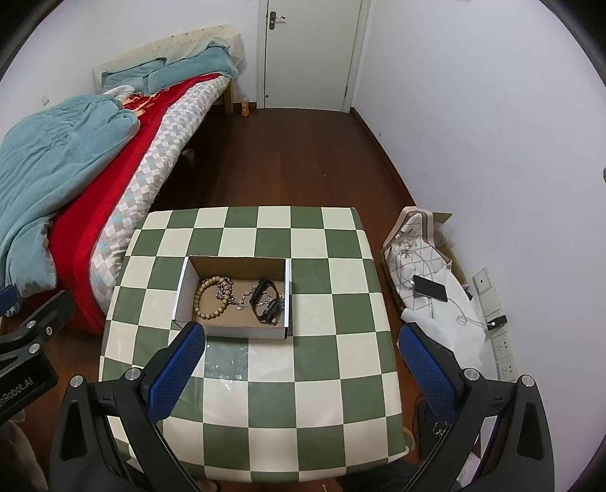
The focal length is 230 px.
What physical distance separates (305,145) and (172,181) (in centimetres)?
96.7

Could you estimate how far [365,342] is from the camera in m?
0.390

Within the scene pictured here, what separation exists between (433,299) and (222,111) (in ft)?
7.726

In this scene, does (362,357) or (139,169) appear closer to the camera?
(362,357)

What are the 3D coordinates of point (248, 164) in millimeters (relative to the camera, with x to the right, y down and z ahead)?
(-339, -587, 1384)

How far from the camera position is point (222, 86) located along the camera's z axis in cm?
126.7

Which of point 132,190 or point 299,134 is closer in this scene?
point 132,190

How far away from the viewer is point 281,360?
0.362m

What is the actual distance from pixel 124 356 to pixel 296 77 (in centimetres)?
234.0

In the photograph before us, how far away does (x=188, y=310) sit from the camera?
370 mm

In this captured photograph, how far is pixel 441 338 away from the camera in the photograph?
59.3 centimetres

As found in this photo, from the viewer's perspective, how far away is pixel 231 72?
1.360 meters

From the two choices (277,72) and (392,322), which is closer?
(392,322)

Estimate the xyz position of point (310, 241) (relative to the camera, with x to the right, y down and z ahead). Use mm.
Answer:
(18, -33, 506)

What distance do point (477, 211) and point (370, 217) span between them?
58.8cm

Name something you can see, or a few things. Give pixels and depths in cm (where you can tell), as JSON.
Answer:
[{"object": "wooden bead bracelet", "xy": [212, 298]}, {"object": "dark wood floor", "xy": [287, 162], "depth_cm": 142.4}, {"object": "black band", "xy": [264, 300]}, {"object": "phone", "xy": [430, 287], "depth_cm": 74.2}, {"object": "white door", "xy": [311, 52]}, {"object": "shallow cardboard box", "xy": [181, 291], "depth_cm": 34.7}]

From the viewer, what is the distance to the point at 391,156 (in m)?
1.407

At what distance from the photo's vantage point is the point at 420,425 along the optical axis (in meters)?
0.610
